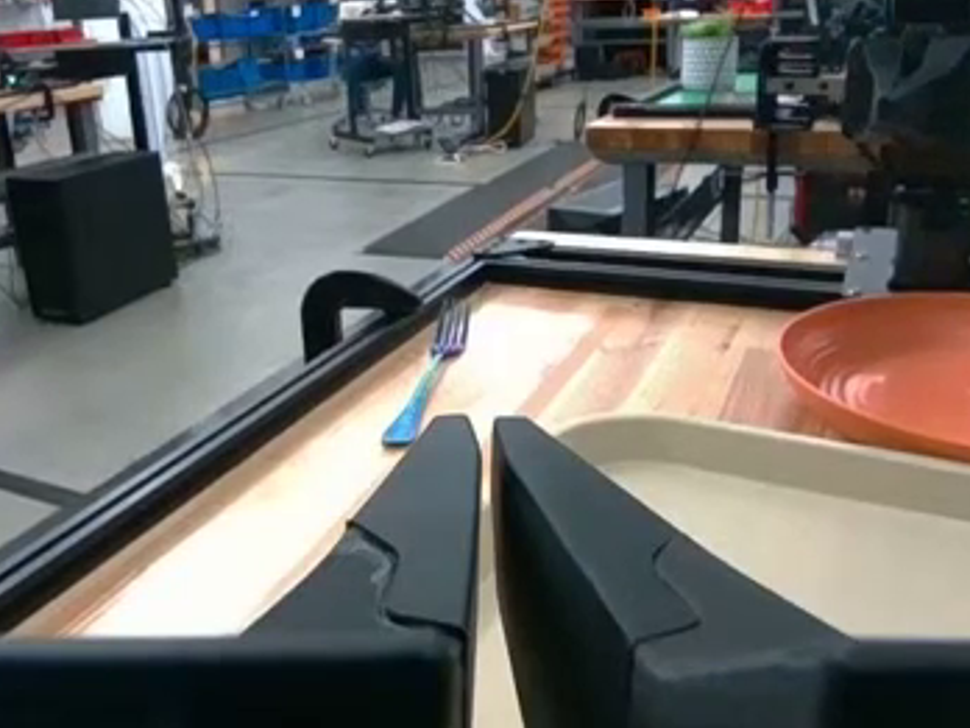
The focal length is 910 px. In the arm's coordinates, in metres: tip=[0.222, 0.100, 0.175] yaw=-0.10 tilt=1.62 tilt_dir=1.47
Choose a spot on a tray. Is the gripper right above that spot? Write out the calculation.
Tray: pixel (921, 548)
Where the gripper would land: below the picture
Error right in the picture ≈ 0.203 m
Error up in the picture ≈ 0.258 m
Picture right, in the arm's axes = (cos(yaw), sin(yaw)) = (cos(-0.10), sin(-0.10)) = (0.995, -0.100)
Picture up, in the arm's axes = (-sin(yaw), cos(yaw)) = (0.100, 0.995)
Move = error right × picture right + error up × picture up = 0.203 × (0.995, -0.100) + 0.258 × (0.100, 0.995) = (0.228, 0.236) m
Target = tip + move = (0.222, 0.100) + (0.228, 0.236) = (0.450, 0.336) m
Distance to move = √(0.228² + 0.236²) = 0.328 m
Lined up (within 0.02 m)? 0.328 ≥ 0.02, so no
